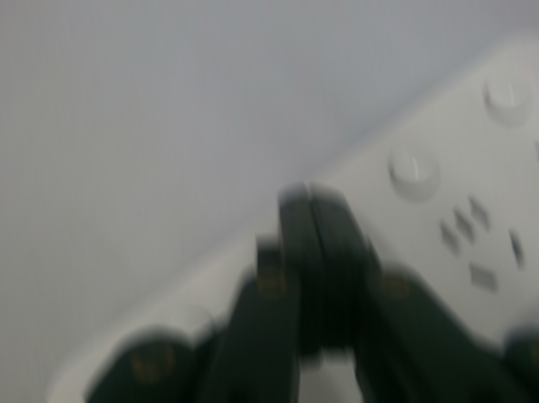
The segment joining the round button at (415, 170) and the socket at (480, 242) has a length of 28 mm.
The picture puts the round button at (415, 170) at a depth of 115 mm.
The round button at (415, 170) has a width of 15 mm.
